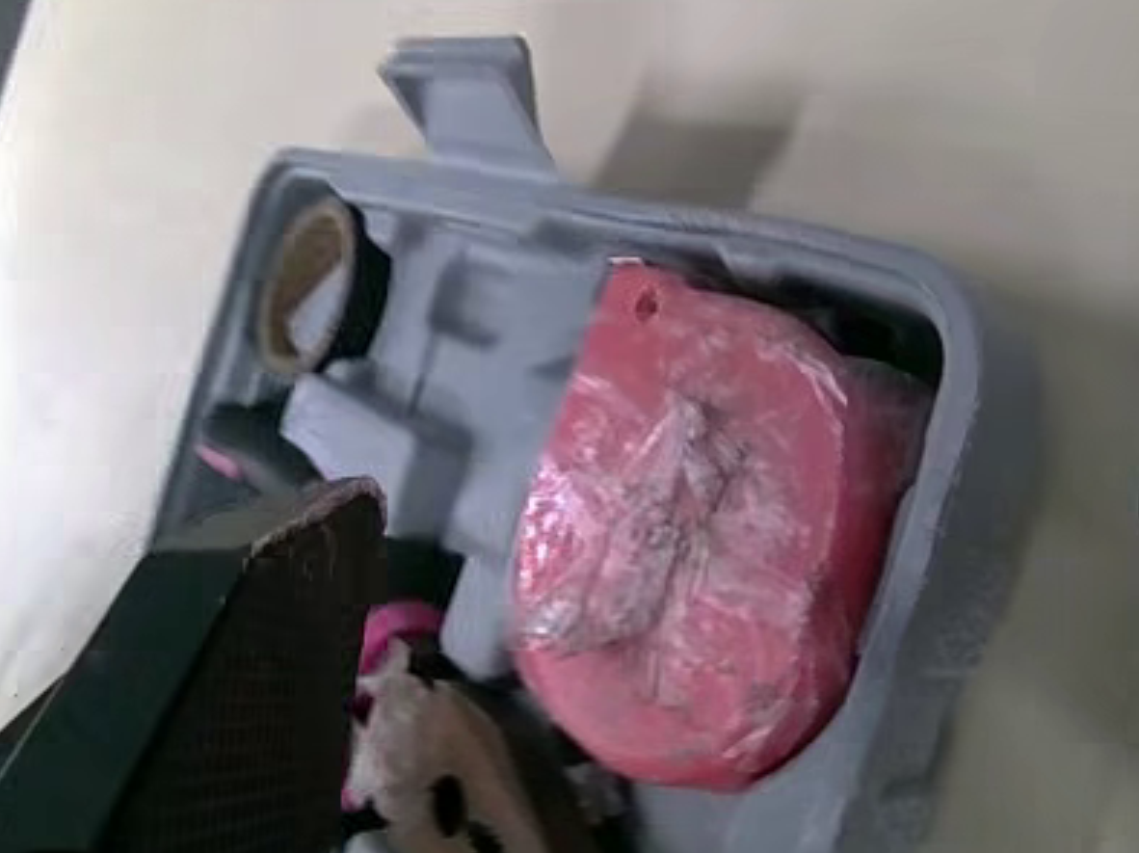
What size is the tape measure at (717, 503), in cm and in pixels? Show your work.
Physical span ≈ 5.7 cm
Edge pixels: (622, 773), (785, 313)
Span in the image = √((785 − 622)² + (773 − 313)²) = 488 px
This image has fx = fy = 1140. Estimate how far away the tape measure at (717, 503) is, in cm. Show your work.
Distance = focal length × physical span / span in the image = 1140 × 5.7 / 488 = 13.3 cm
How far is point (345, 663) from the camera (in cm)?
9.0
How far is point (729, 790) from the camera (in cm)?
12.4
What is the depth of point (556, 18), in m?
0.217
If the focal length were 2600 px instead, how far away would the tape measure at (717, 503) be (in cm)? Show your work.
Distance = focal length × physical span / span in the image = 2600 × 5.7 / 488 = 30.4 cm
